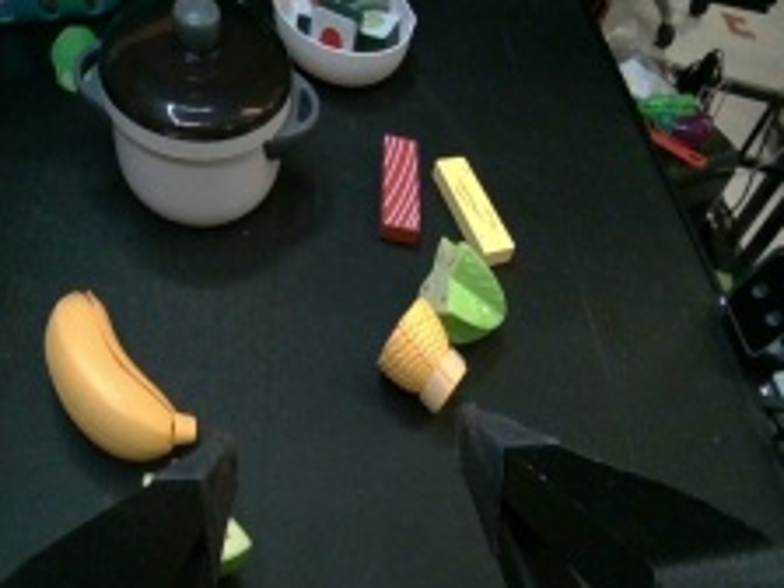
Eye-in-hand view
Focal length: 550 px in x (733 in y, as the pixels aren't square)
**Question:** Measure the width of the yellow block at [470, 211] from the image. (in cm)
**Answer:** Roughly 2.5 cm.

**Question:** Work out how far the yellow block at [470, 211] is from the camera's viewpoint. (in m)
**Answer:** Roughly 0.374 m.

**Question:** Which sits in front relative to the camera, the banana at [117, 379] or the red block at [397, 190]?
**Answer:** The banana.

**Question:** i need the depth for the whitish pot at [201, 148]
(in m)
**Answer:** Roughly 0.302 m.

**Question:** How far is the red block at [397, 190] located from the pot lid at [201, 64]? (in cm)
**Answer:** Roughly 14.1 cm.

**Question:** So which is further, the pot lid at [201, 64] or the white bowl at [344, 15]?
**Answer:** The white bowl.

